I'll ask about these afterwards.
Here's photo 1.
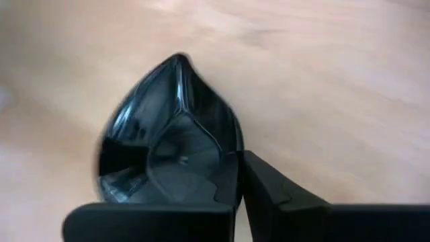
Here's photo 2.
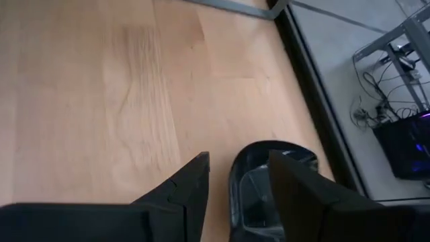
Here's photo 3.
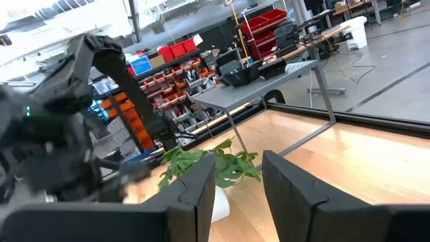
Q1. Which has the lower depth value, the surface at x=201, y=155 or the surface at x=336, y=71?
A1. surface at x=201, y=155

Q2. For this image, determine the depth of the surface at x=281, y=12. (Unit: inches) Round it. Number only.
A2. 177

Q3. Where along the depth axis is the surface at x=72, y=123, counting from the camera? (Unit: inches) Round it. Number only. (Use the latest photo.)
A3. 12

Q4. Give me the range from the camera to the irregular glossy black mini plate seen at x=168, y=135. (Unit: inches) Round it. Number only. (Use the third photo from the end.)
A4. 5

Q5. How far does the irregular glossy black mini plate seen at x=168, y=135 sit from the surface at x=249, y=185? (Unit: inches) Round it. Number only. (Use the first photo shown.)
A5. 2

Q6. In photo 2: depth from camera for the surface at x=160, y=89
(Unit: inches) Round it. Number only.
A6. 7

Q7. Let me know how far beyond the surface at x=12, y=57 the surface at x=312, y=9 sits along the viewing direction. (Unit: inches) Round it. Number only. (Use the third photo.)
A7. 37

